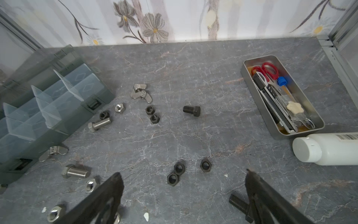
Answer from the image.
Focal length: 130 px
The gap between the jaw tips and the white bottle at (329,149) is about 262 mm.
Projected onto the approach axis, the distance from the fingertips to the metal tray at (302,132) comes to 128 mm.
The left/right displacement of the metal tray at (302,132) relative to the tool tip is 224 mm to the right.
